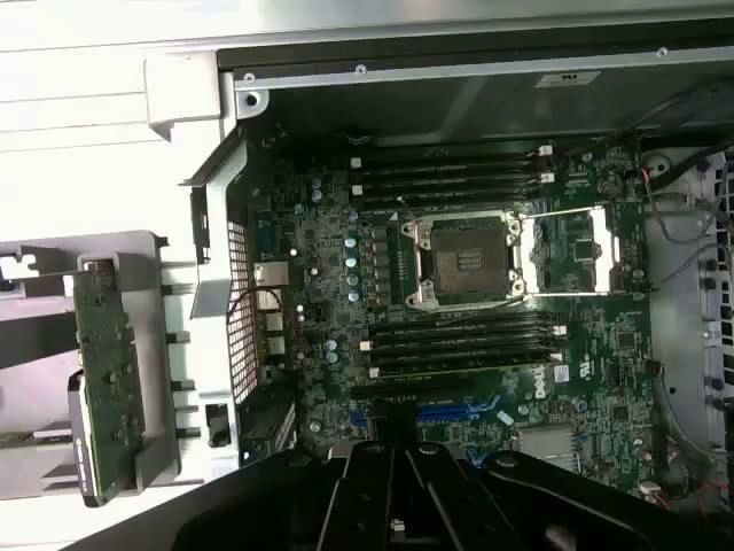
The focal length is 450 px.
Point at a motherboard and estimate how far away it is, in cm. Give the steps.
Position in the image: (465, 284)
Edges: (444, 146), (456, 443)
Span in pixels = √((456 − 444)² + (443 − 146)²) = 297 px
Actual span ≈ 23.3 cm
Depth = focal length × actual span / span in pixels = 450 × 23.3 / 297 = 35.3 cm
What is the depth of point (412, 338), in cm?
35.2
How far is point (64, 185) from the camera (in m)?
0.366
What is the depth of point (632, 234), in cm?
35.5
